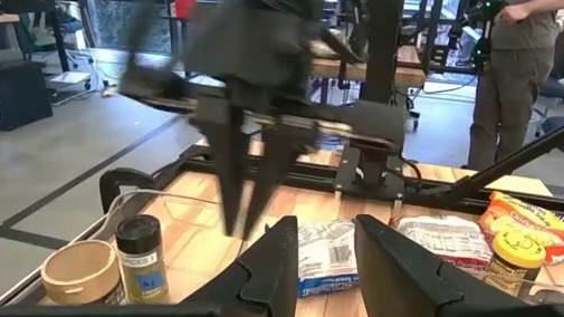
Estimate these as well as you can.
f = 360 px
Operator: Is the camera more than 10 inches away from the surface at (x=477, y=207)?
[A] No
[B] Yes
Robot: [B] Yes
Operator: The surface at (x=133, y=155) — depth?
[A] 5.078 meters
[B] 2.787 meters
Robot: [B] 2.787 meters
